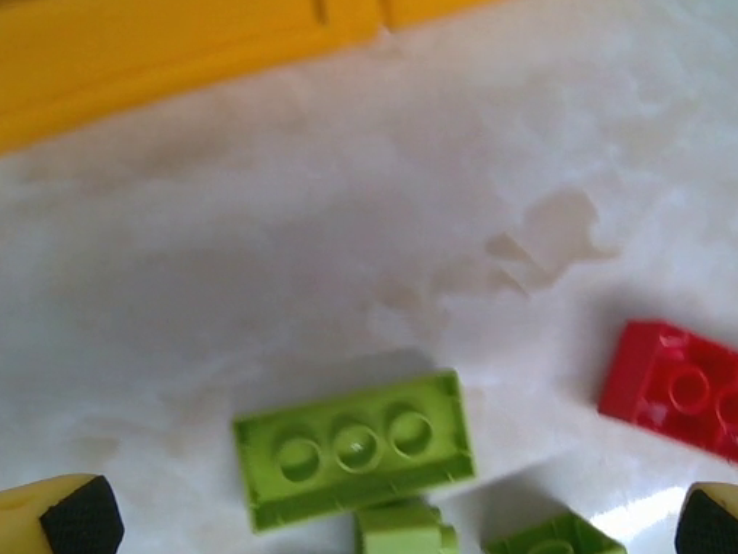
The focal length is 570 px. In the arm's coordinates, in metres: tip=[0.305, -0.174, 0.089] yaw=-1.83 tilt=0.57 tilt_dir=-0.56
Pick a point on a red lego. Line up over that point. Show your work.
Red lego: pixel (721, 404)
Going straight down, the gripper lands at: (351, 442)
Offset right in the image ≈ 0.110 m
Offset up in the image ≈ 0.010 m
Image right, in the arm's axes = (cos(yaw), sin(yaw)) = (cos(-1.83), sin(-1.83)) = (-0.256, -0.967)
Image up, in the arm's axes = (-sin(yaw), cos(yaw)) = (0.967, -0.256)
Move = offset right × image right + offset up × image up = 0.110 × (-0.256, -0.967) + 0.010 × (0.967, -0.256) = (-0.018, -0.109) m
Target = tip + move = (0.305, -0.174) + (-0.018, -0.109) = (0.287, -0.283) m
Distance to move = √((-0.018)² + (-0.109)²) = 0.110 m
Lined up already (within 0.02 m)? 0.110 ≥ 0.02, so no
